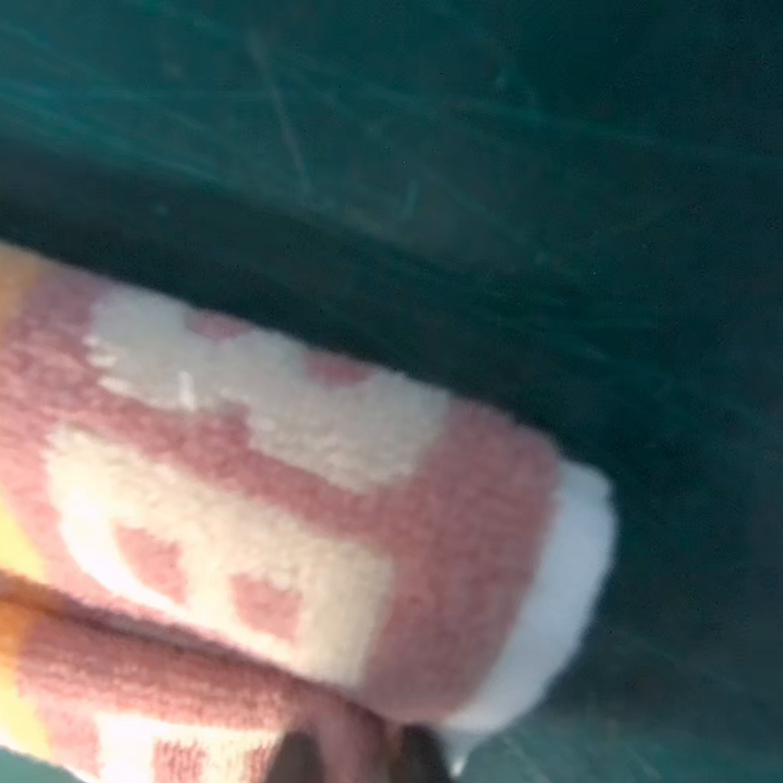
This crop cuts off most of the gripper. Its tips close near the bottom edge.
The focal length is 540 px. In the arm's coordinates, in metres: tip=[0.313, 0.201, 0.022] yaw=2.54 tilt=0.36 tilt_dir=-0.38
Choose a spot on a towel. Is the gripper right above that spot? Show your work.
Towel: pixel (110, 528)
Spot straight below the gripper: (339, 758)
Offset right in the picture ~ -0.026 m
Offset up in the picture ~ 0.049 m
Picture right, in the arm's axes = (cos(yaw), sin(yaw)) = (cos(2.54), sin(2.54)) = (-0.824, 0.566)
Picture up, in the arm's axes = (-sin(yaw), cos(yaw)) = (-0.566, -0.824)
Move = offset right * picture right + offset up * picture up = -0.026 * (-0.824, 0.566) + 0.049 * (-0.566, -0.824) = (-0.006, -0.055) m
New position = tip + move = (0.313, 0.201) + (-0.006, -0.055) = (0.307, 0.146) m
Distance to move = sqrt((-0.006)**2 + (-0.055)**2) = 0.055 m
Lined up (within 0.02 m)? 0.055 >= 0.02, so no
